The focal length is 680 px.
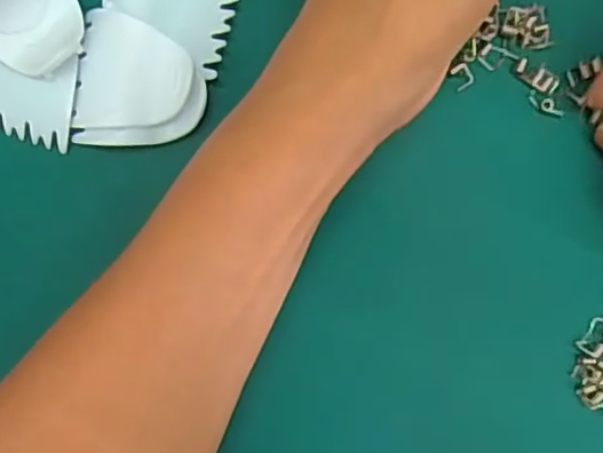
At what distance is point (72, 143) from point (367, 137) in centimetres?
10.4

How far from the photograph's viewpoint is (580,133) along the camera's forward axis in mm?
251

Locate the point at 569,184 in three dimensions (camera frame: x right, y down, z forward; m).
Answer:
(0.090, -0.012, 0.252)

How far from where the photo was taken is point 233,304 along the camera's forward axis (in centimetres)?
20.1

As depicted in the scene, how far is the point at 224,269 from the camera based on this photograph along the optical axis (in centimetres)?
19.6

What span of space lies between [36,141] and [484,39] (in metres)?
0.158

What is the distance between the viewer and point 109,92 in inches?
9.31

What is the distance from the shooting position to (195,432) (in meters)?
0.199

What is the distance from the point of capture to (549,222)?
0.254 m

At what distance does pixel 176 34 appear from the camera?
0.241 metres

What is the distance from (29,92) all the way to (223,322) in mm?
107

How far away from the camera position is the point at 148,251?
195mm

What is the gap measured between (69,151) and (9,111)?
0.079ft

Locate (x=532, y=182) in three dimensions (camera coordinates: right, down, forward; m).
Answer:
(0.079, -0.014, 0.255)

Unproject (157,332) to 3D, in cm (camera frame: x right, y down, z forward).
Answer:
(-4.1, 3.0, 18.8)

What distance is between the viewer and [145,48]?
0.770 ft

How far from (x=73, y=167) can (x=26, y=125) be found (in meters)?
0.021
